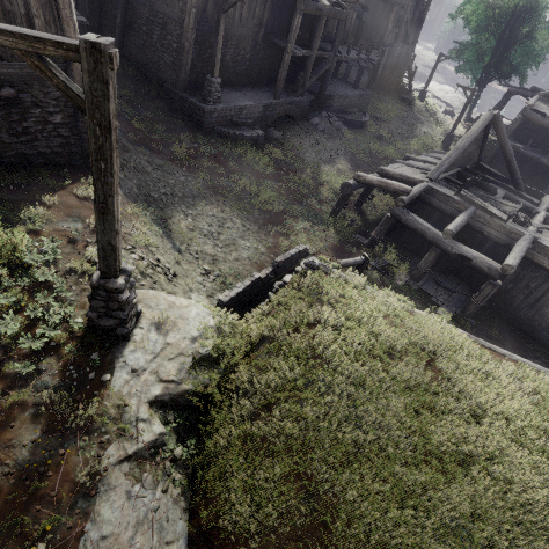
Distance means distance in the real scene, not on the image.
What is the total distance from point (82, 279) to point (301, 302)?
4.53 metres

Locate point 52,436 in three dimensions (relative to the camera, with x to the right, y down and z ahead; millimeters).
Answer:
(-3073, 2212, 5373)

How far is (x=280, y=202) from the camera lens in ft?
53.9

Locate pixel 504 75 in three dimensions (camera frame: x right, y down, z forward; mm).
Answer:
(21602, -18724, 33163)

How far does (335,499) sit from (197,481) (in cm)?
208

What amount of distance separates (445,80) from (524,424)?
74.9 m

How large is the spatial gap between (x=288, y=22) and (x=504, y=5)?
24.8 m

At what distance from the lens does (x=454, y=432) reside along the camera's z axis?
20.9 feet

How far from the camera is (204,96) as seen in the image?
17.4m

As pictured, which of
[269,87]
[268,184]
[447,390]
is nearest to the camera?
[447,390]

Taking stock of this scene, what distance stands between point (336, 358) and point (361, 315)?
4.87 ft

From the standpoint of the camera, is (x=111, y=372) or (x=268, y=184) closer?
(x=111, y=372)

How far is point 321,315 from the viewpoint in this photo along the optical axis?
25.0 feet

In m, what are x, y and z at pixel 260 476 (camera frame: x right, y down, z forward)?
(-0.21, 2.93, 5.68)

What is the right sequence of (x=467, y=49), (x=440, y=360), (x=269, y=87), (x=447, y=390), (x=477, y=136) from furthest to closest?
1. (x=467, y=49)
2. (x=269, y=87)
3. (x=477, y=136)
4. (x=440, y=360)
5. (x=447, y=390)

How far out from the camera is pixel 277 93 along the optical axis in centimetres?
2041

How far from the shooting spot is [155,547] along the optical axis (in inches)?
200

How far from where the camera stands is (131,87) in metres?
17.7

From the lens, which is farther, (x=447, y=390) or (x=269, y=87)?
(x=269, y=87)

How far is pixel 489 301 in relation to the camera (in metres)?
15.6

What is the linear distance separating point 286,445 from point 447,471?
8.30ft

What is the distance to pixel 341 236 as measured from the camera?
1605cm

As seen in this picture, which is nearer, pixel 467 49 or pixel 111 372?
pixel 111 372
